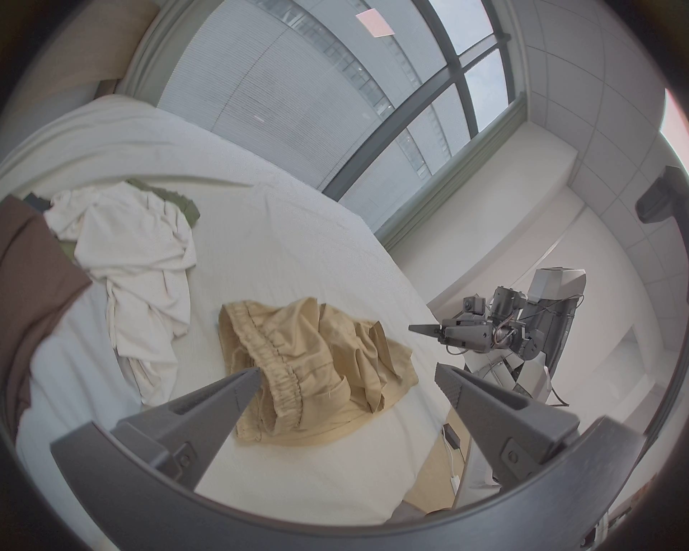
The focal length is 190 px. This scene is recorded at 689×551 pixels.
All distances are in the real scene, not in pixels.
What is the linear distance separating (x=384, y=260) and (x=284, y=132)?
3.471 feet

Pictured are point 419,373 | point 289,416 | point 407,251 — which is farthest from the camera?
point 407,251

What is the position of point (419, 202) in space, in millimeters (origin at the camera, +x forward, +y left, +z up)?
(1749, -792, 763)

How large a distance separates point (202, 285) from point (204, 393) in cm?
25.0

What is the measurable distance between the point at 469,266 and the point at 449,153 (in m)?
1.226

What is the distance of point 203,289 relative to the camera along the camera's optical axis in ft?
0.783

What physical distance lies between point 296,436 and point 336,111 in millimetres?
1564

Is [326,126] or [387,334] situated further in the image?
[326,126]

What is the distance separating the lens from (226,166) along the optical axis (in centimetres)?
51.9

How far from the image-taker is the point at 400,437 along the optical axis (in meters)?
0.286

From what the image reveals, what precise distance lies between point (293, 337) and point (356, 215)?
4.852 ft

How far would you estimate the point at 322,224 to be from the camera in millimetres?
799

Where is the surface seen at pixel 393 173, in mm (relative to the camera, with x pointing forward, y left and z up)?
(1526, -459, 940)

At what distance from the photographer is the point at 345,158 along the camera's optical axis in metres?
1.341

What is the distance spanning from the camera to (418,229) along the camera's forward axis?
2066 mm

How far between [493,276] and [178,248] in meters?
2.725

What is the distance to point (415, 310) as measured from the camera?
0.890 m

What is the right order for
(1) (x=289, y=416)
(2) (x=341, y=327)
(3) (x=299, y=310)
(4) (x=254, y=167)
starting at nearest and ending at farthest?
(1) (x=289, y=416), (3) (x=299, y=310), (2) (x=341, y=327), (4) (x=254, y=167)

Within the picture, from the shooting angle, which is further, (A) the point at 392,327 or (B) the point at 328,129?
(B) the point at 328,129

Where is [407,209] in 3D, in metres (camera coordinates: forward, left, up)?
(1.821, -0.683, 0.698)

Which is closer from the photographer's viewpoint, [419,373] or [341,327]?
[341,327]

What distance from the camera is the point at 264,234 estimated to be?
1.457ft

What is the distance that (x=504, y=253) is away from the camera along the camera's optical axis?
1843 mm
